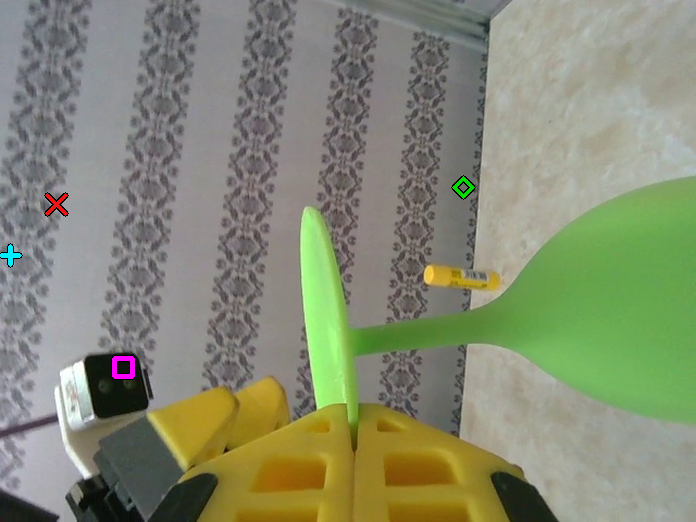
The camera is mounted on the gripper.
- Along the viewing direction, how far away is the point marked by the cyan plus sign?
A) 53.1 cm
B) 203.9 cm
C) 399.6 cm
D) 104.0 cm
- A)
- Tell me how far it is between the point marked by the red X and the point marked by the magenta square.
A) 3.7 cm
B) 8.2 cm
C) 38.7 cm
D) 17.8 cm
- C)
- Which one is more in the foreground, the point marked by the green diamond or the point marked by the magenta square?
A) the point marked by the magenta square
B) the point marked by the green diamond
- A)
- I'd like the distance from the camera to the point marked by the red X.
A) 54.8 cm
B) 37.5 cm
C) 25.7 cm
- A)
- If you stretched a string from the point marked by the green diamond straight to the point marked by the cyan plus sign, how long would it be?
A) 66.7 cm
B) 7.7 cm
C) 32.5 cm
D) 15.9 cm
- A)
